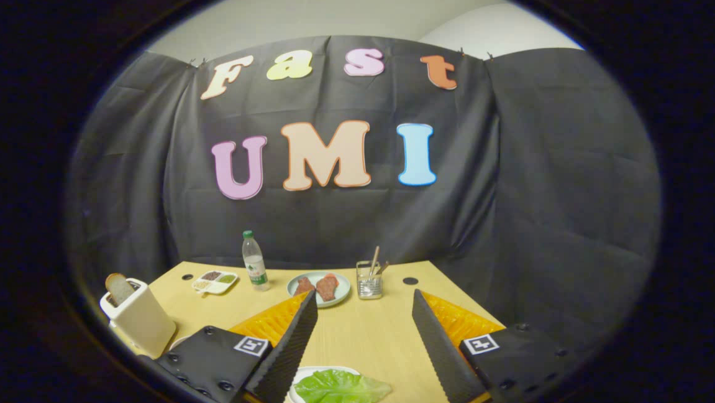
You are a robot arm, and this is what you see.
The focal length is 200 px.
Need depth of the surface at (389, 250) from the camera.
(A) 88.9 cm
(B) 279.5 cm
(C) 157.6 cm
A
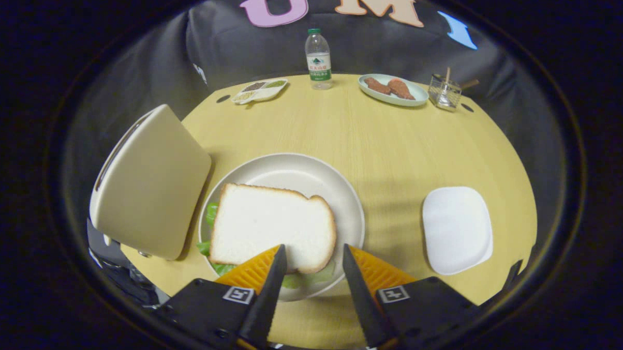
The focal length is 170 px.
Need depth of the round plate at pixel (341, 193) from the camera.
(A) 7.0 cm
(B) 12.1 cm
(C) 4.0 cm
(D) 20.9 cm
D
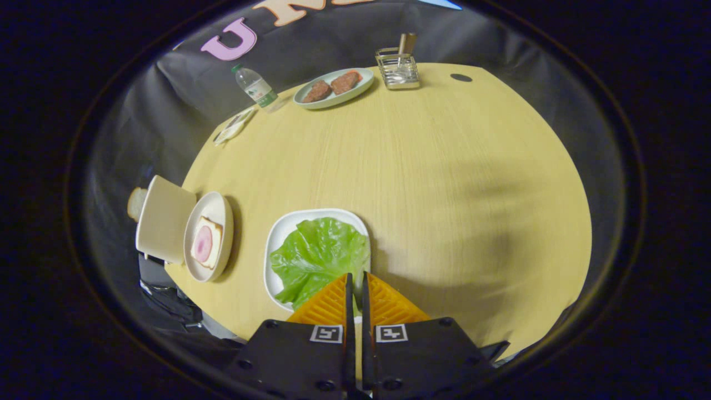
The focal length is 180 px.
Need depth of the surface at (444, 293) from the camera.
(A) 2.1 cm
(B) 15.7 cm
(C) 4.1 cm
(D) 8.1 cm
B
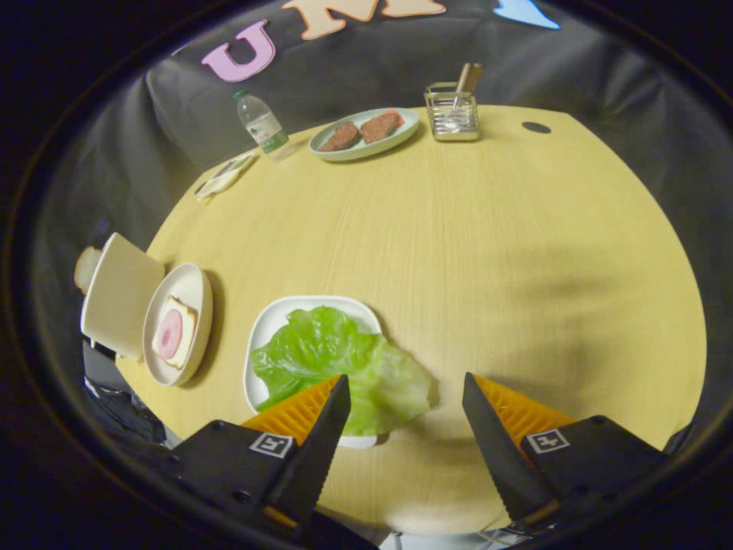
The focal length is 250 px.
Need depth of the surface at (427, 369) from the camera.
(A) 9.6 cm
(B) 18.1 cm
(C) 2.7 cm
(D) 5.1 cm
B
